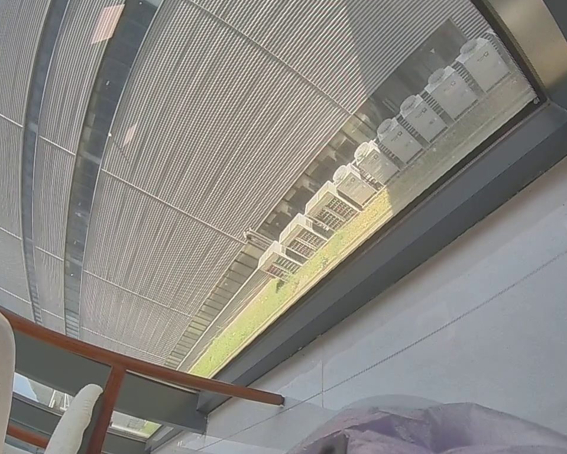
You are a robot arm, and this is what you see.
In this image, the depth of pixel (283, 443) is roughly 59.0 cm.
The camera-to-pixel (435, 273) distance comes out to 45.1 cm.
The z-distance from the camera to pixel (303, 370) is 65.7 cm.
